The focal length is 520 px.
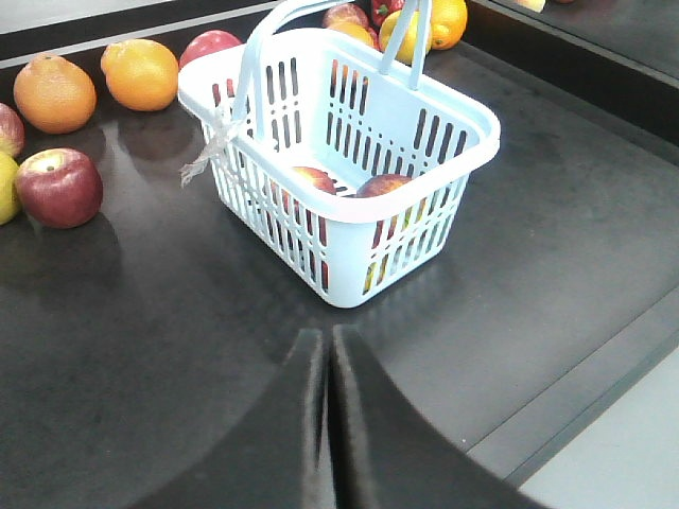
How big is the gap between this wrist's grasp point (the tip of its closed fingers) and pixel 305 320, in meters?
0.35

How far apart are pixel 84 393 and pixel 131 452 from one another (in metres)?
0.07

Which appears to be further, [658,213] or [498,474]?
[658,213]

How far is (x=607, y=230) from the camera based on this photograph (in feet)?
1.85

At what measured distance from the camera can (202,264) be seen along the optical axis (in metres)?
0.52

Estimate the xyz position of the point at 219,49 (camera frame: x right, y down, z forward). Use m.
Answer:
(-0.138, -0.249, 0.679)

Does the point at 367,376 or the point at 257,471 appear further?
the point at 367,376

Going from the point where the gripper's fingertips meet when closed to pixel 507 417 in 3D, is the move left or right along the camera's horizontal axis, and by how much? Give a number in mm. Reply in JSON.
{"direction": "right", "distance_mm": 142}

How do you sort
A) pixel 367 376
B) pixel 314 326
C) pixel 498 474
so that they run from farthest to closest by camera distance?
pixel 314 326 → pixel 498 474 → pixel 367 376

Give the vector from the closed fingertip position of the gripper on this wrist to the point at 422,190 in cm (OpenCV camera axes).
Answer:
(7.4, -6.7, 27.2)

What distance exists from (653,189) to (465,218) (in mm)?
241

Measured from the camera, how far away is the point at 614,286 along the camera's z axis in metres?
0.51

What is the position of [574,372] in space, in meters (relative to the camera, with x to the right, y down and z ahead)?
(0.198, 0.105, 0.414)

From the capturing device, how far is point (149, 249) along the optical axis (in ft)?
1.75

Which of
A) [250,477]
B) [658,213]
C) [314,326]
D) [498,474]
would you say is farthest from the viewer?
[658,213]

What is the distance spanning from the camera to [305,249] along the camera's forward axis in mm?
448

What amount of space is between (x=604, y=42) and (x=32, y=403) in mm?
849

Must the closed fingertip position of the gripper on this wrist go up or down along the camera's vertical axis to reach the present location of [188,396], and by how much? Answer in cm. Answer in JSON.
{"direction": "down", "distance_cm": 9.5}

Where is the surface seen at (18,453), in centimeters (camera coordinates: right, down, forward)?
(-22.2, 15.5, 38.1)

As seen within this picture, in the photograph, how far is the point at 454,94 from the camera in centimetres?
46.6

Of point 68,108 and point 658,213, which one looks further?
point 68,108

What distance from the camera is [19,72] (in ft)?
2.18

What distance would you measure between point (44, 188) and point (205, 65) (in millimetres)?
198

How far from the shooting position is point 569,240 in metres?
0.55

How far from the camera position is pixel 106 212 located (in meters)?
0.57

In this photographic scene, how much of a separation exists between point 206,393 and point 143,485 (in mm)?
77

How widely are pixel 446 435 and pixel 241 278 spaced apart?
233mm
